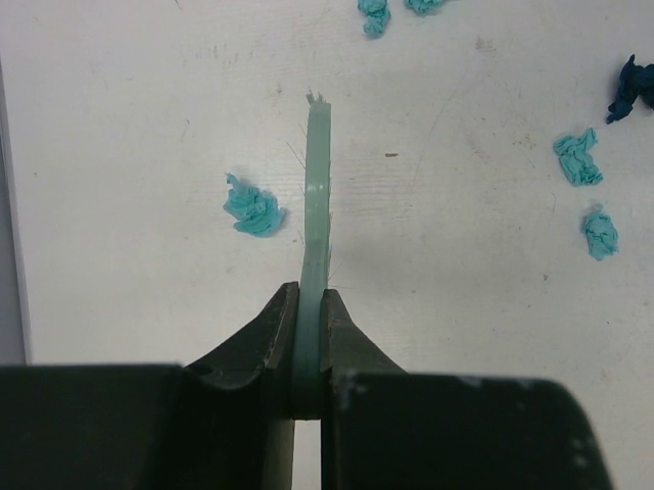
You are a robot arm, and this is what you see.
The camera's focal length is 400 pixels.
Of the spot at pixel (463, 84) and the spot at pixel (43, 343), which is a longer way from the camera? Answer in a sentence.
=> The spot at pixel (43, 343) is farther.
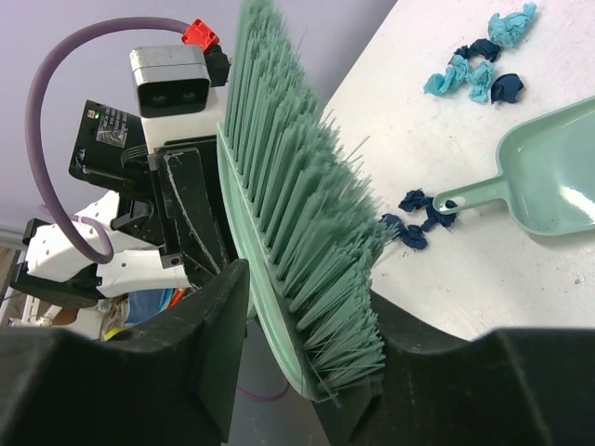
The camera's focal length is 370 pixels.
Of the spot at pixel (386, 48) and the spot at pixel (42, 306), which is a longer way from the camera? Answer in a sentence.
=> The spot at pixel (386, 48) is farther.
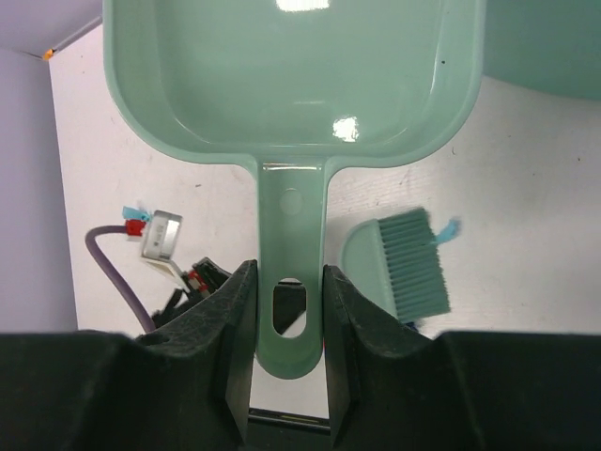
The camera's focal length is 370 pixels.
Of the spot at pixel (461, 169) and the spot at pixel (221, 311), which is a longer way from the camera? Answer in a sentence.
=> The spot at pixel (461, 169) is farther.
